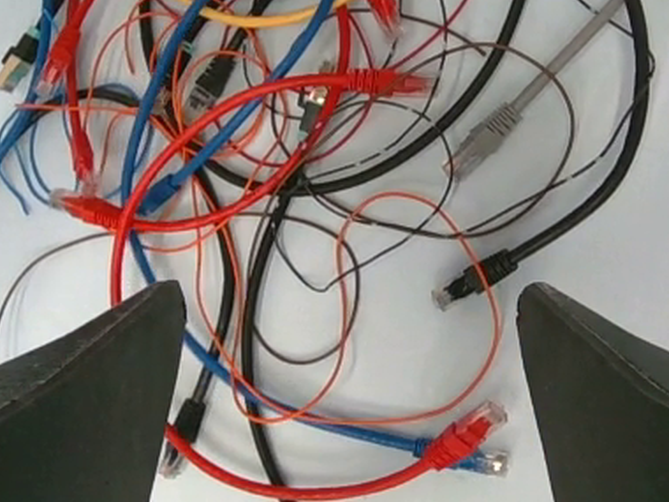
How close are the fingertips to the red plug at (470,432), distance-wise (centimeters)? Just the number.
18.1
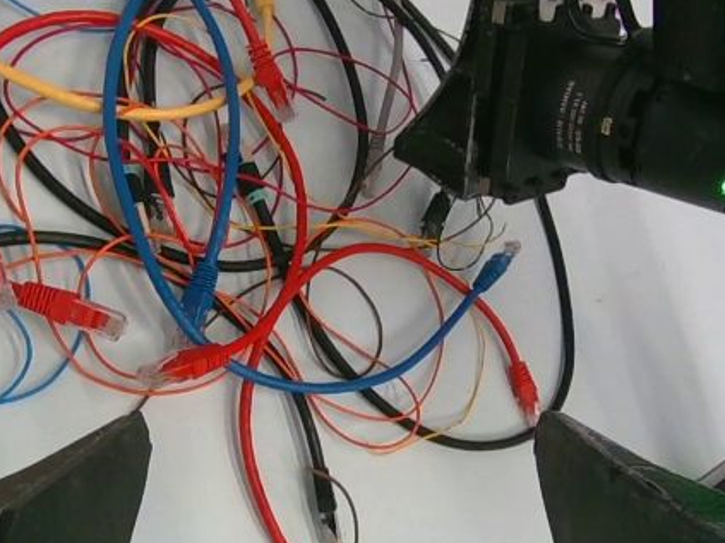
How close are the fingertips to the red plug at (60,305), distance-wise (centimeters)? Just the number.
17.4
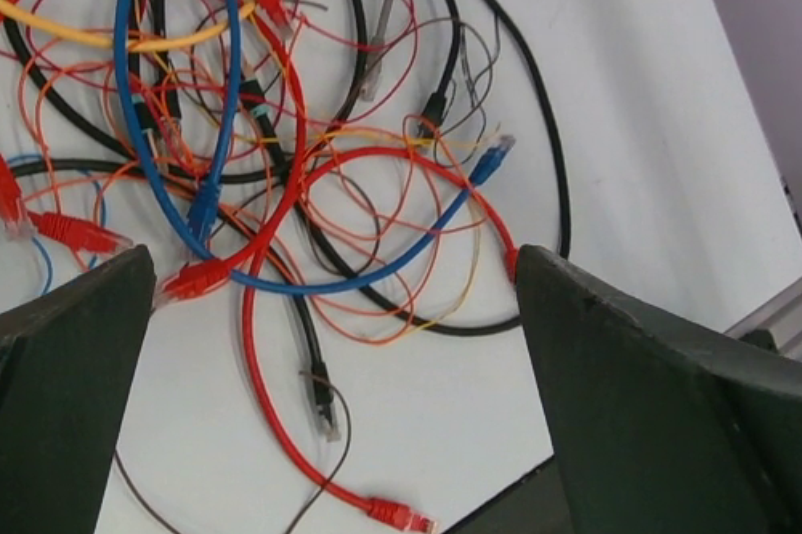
How close are the fingertips to the red plug at (0,190), distance-wise (centimeters)? Just the number.
19.6
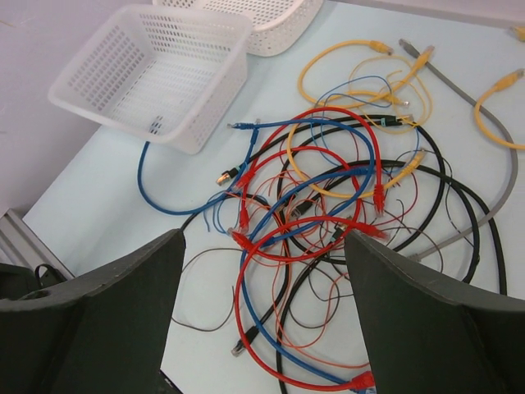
How close are the fingertips to the red plug at (363,381), distance-wise (centimeters)? Just the number.
28.3
